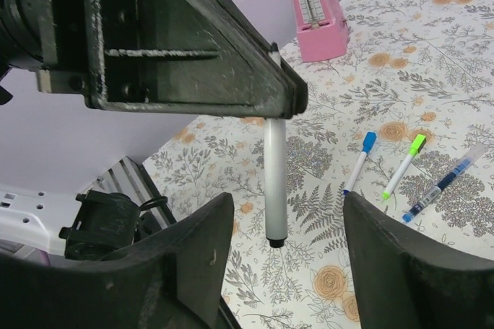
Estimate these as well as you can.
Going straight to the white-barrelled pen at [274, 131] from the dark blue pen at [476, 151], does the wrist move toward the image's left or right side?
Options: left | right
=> left
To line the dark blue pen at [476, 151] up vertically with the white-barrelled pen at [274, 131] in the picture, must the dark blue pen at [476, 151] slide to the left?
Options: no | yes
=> yes
